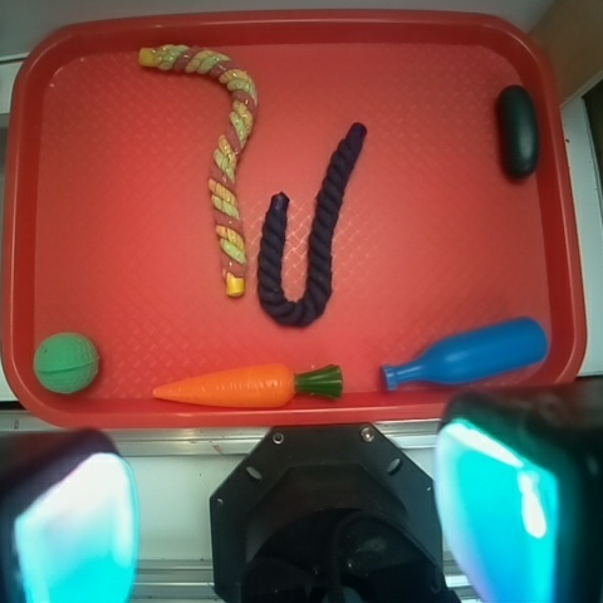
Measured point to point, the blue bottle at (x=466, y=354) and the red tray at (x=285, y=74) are twenty-five centimetres apart.
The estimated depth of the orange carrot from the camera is twenty-eight centimetres.
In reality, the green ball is four centimetres wide.
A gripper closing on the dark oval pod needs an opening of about three centimetres.
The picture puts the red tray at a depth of thirty-one centimetres.
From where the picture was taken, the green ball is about twenty-seven centimetres away.
